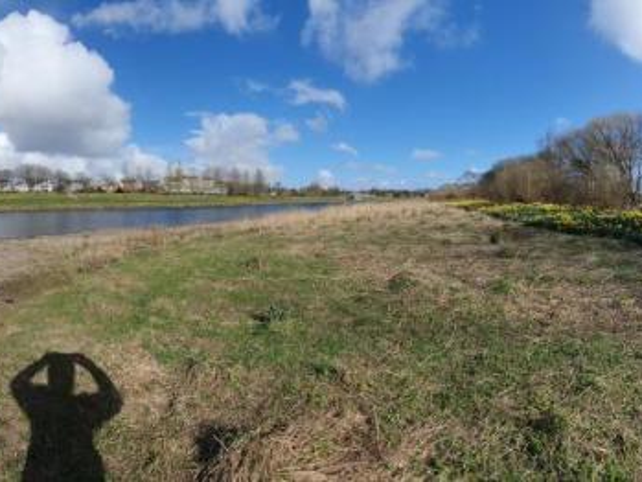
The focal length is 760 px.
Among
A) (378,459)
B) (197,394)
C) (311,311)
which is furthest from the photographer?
(311,311)

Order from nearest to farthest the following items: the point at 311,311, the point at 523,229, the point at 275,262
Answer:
1. the point at 311,311
2. the point at 275,262
3. the point at 523,229

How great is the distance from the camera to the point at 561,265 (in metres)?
15.0

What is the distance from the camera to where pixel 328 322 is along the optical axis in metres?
9.72

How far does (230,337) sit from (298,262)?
6.98 meters

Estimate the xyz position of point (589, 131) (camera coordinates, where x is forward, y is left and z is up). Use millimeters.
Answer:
(61627, -20076, 8439)

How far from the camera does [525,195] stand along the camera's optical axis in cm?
5136

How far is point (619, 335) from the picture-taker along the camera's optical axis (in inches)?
351

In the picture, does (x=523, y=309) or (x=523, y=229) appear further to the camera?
(x=523, y=229)

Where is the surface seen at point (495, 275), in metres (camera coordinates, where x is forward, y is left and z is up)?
(13.70, -2.90, -0.60)

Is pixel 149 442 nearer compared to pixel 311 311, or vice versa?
pixel 149 442

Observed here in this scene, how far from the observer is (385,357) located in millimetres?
8041

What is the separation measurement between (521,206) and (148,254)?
2473cm

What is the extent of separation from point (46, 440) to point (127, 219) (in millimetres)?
56907

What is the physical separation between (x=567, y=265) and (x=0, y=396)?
11.1 meters

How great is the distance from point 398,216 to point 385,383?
89.4 ft

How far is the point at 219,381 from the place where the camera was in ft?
23.6

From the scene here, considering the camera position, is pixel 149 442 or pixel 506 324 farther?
pixel 506 324

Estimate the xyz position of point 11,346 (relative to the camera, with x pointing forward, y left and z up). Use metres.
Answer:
(8.48, 3.65, -1.23)

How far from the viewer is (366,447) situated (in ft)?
19.1

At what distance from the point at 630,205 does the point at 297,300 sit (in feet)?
127

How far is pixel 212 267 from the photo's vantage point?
14.8 meters

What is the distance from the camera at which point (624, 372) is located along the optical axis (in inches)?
291
